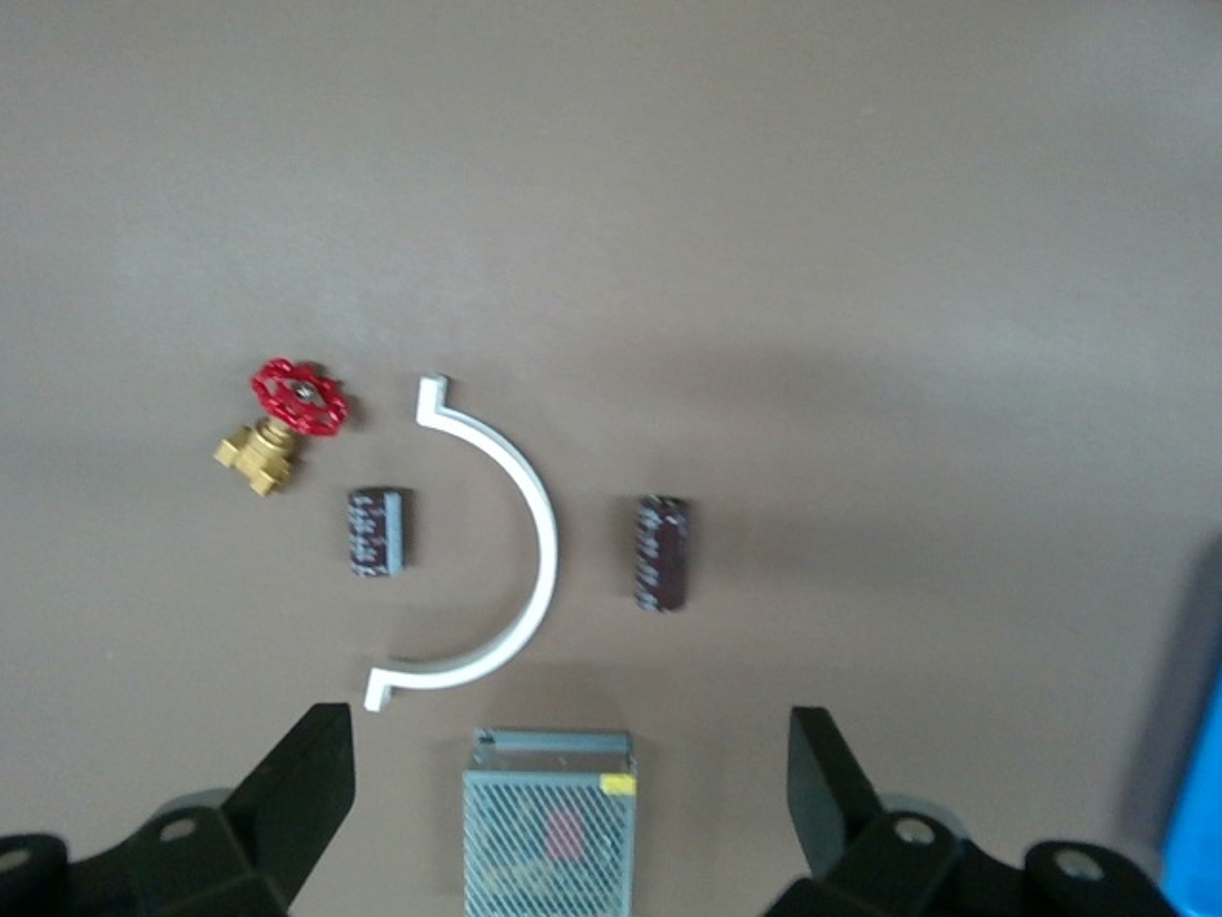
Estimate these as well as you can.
The dark electrolytic capacitor at 659,514 narrower than 1.2 cm? no
If the camera stays put, does the dark cylindrical capacitor at 375,507 need to go right or left to end up horizontally centred? right
Relative to the white curved bracket at 426,677, where is the dark electrolytic capacitor at 659,514 along the camera's left/right, up/down and forward/back axes? 13.4 cm right, 9.5 cm up, 1.6 cm back
For a robot that picked up the red-handled brass valve, which way would it carry it to reach the dark electrolytic capacitor at 659,514, left or right in the frame? right
The dark cylindrical capacitor at 375,507 narrower than 6.9 cm? yes
